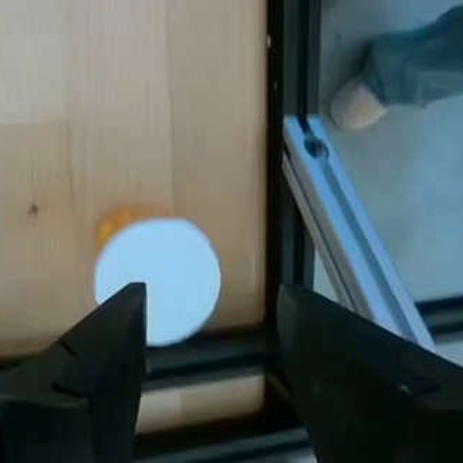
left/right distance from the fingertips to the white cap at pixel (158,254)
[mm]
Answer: left by 13 mm
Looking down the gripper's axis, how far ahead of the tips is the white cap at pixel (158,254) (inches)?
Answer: around 2 in
